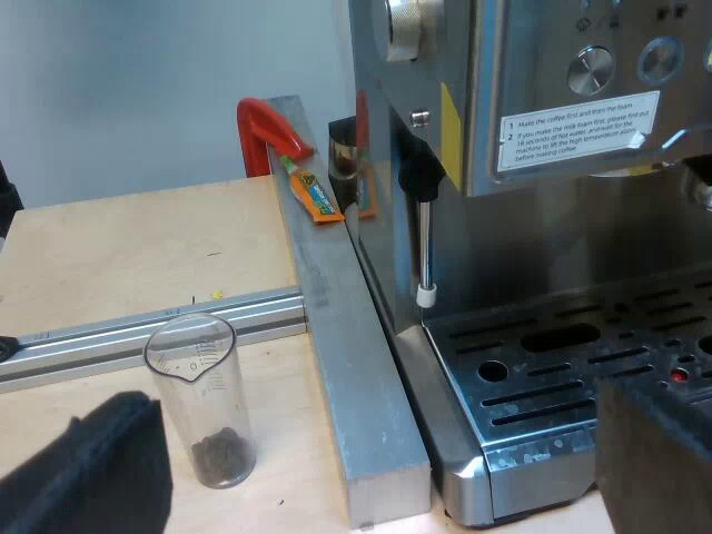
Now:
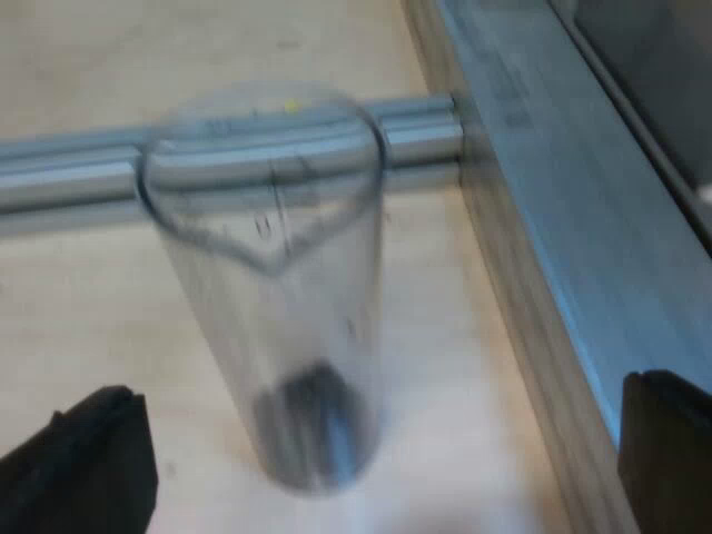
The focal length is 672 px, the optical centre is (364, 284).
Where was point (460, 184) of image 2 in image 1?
[307, 332]
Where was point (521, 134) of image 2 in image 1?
[323, 310]
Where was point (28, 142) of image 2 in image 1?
[69, 328]
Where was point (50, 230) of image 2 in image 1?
[82, 374]
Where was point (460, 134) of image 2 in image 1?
[303, 307]
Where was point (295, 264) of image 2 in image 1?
[203, 379]
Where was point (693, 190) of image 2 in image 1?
[394, 332]
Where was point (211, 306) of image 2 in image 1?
[174, 398]
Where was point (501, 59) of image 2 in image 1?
[319, 269]
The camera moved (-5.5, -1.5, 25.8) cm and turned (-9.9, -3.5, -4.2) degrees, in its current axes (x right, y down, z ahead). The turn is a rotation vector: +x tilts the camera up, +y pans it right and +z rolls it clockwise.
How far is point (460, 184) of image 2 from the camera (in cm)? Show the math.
Match in image 1: (307, 332)
Lens distortion: small
Corrected for the turn = (307, 332) rotated by (9.9, 3.5, 4.2) degrees = (349, 213)
Parallax in x = 349 - 460 = -111 px
Pixels from centre = 349 - 364 = -15 px
Depth = (focal length * move right - pixels from centre * move ahead) / parallax = (672 * (-5.5) - (-15) * 25.8) / (-111) = (-3696 - (-387)) / (-111) = -3309 / (-111) = 29.8 cm
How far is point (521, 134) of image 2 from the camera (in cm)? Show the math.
Match in image 1: (323, 310)
Lens distortion: small
Corrected for the turn = (323, 310) rotated by (9.9, 3.5, 4.2) degrees = (366, 192)
Parallax in x = 366 - 521 = -155 px
Pixels from centre = 366 - 364 = 2 px
Depth = (focal length * move right - pixels from centre * move ahead) / parallax = (672 * (-5.5) - 2 * 25.8) / (-155) = (-3696 - 51.6) / (-155) = -3747.6 / (-155) = 24.2 cm
